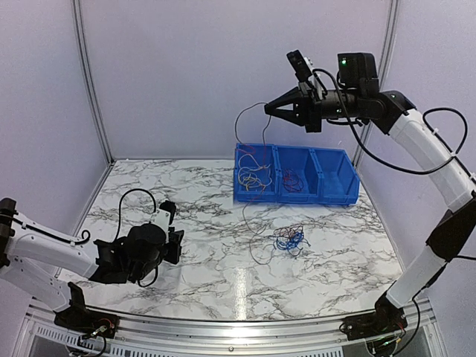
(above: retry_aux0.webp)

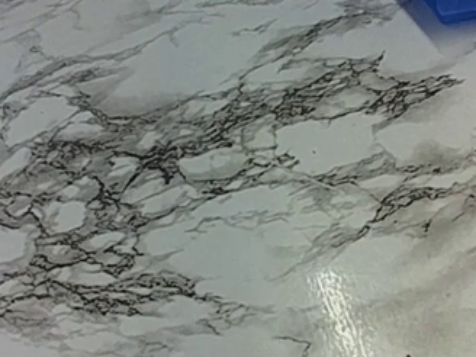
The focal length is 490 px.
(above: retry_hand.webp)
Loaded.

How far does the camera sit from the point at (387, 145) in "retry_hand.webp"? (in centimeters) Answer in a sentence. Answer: The point at (387, 145) in "retry_hand.webp" lies at roughly 26.5cm from the camera.
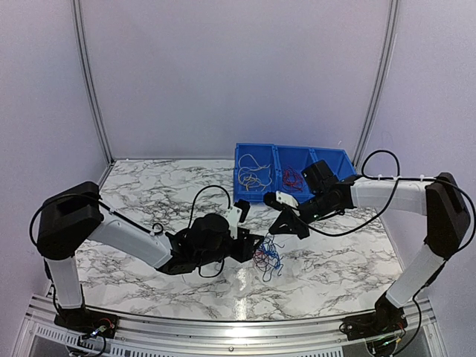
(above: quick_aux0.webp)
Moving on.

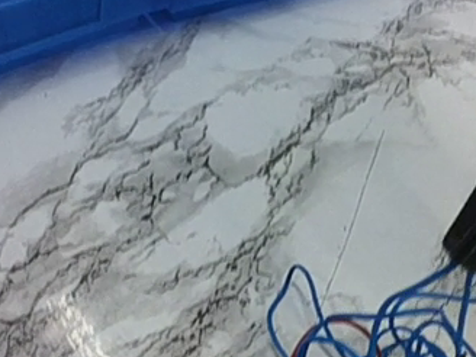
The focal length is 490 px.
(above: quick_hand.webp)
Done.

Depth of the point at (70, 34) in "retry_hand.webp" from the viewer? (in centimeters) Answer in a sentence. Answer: The point at (70, 34) in "retry_hand.webp" lies at roughly 39.9cm from the camera.
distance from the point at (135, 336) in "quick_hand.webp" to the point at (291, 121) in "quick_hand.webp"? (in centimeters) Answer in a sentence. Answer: In the real scene, the point at (135, 336) in "quick_hand.webp" and the point at (291, 121) in "quick_hand.webp" are separated by 14.2cm, point to point.
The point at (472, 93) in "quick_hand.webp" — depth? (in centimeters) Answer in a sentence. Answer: The point at (472, 93) in "quick_hand.webp" sits 30.8cm from the camera.
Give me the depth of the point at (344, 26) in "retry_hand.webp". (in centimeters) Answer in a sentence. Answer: The camera sees the point at (344, 26) in "retry_hand.webp" at a depth of 33.8cm.
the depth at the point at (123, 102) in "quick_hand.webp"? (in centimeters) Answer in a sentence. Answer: The point at (123, 102) in "quick_hand.webp" has a depth from the camera of 25.8cm.
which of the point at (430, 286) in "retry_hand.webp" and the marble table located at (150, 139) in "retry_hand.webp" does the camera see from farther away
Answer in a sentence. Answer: When the point at (430, 286) in "retry_hand.webp" and the marble table located at (150, 139) in "retry_hand.webp" are compared by camera distance, the farther is the marble table located at (150, 139) in "retry_hand.webp".
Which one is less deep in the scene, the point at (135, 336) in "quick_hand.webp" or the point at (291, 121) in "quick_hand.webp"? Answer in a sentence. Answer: The point at (135, 336) in "quick_hand.webp" and the point at (291, 121) in "quick_hand.webp" differ in depth, and the closer of them is the point at (135, 336) in "quick_hand.webp".
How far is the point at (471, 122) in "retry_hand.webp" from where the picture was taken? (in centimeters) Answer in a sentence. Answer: The z-distance from the camera to the point at (471, 122) in "retry_hand.webp" is 26.4cm.
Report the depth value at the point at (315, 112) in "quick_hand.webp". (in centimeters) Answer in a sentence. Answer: Measured from the camera, the point at (315, 112) in "quick_hand.webp" is 27.3cm away.
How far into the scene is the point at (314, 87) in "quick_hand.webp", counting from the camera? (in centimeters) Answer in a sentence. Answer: The camera is separated from the point at (314, 87) in "quick_hand.webp" by 28.5cm.
